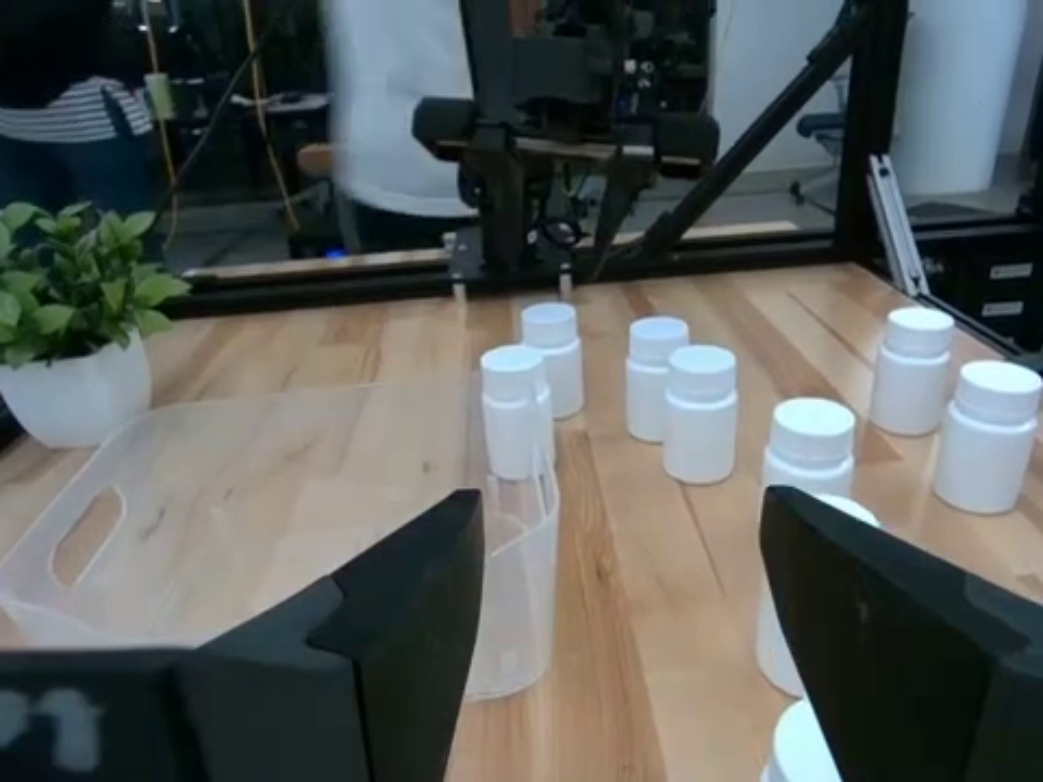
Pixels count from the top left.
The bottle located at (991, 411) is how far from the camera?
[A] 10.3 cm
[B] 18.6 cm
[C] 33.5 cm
C
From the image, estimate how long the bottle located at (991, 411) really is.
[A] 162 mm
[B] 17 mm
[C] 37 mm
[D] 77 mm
D
